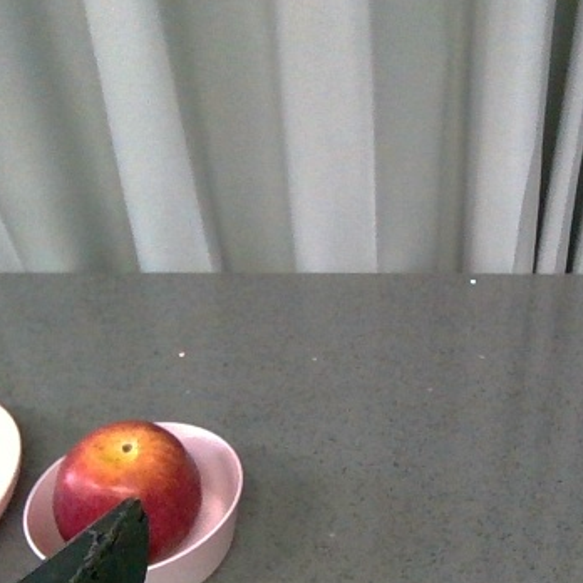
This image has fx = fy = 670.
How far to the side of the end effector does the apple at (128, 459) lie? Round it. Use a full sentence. The arm's lateral step to align the jaws with the apple at (128, 459) is 14 cm left.
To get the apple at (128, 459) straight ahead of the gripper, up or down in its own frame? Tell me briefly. Go down.
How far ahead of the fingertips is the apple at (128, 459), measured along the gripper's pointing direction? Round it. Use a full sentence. Along where the gripper points, the separation between its tips and the apple at (128, 459) is 20 cm.
